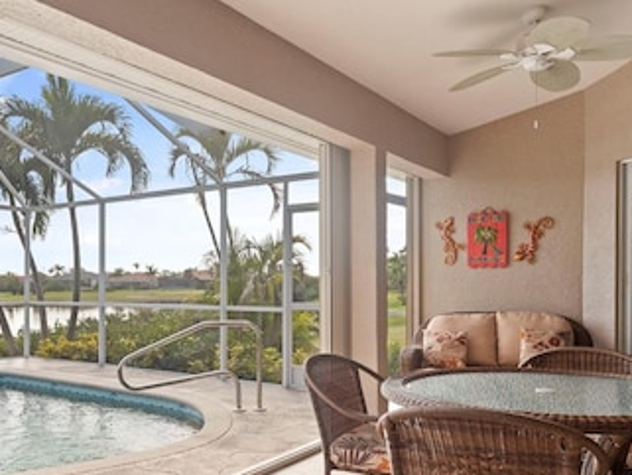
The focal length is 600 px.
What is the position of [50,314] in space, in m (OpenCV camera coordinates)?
(-3.96, 1.15, 8.58)

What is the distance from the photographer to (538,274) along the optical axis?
570 centimetres

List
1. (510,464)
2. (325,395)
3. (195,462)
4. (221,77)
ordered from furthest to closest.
(195,462) → (221,77) → (325,395) → (510,464)

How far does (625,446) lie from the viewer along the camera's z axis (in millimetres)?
2101

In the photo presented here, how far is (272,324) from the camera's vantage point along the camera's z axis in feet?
22.3

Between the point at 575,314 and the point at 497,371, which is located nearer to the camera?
the point at 497,371

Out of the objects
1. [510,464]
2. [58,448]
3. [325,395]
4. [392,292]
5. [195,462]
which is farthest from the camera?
[392,292]

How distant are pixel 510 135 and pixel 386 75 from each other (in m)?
1.96

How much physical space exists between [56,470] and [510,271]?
4294 mm

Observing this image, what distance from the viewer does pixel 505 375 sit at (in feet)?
8.82

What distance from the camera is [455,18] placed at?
374cm

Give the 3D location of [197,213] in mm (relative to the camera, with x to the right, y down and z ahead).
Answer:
(-1497, -279, 7496)

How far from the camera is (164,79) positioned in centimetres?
309

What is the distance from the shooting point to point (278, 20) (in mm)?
3464

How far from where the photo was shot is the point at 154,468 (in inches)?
144

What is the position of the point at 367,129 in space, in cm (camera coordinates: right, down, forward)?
(37, -80, 467)

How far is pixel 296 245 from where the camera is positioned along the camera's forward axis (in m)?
6.79

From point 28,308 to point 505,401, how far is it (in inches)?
323

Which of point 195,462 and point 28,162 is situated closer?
point 195,462

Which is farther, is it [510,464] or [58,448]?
[58,448]

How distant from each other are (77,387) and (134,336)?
1.23 metres

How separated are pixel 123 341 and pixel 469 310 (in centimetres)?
466

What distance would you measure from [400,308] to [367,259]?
168 centimetres
